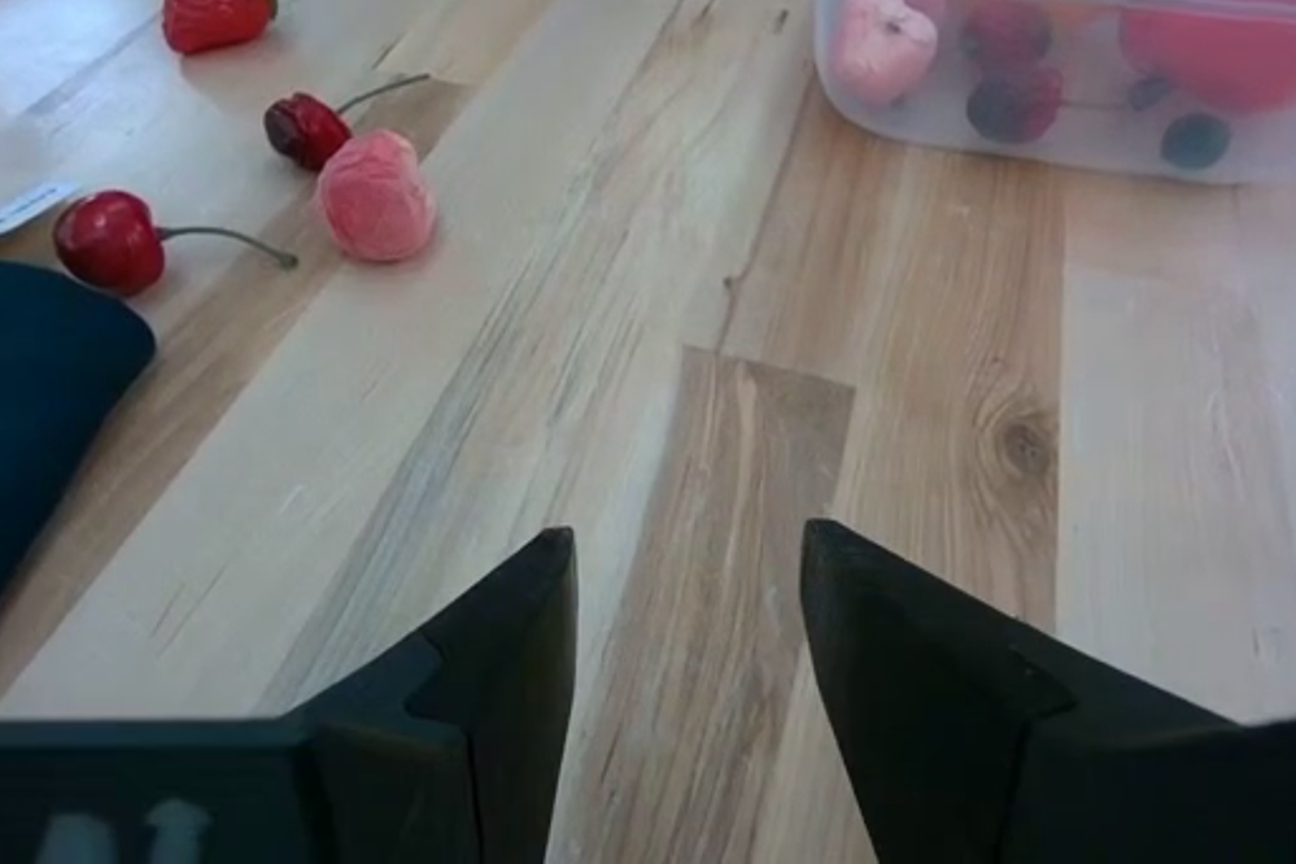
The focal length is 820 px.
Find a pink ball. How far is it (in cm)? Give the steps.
Location: (375, 195)
Endpoints: (351, 139), (400, 259)
Apparent size = sqrt((400 - 351)^2 + (259 - 139)^2) = 130 px
Actual size: about 3.1 cm
Distance from the camera = focal length * actual size / apparent size = 820 * 3.1 / 130 = 19.6 cm
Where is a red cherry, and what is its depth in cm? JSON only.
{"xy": [104, 233], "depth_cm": 19.1}
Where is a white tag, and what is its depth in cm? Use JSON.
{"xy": [49, 193], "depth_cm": 22.1}
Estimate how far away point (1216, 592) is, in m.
0.153
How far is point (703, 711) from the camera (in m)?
0.141
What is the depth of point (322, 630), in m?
0.150
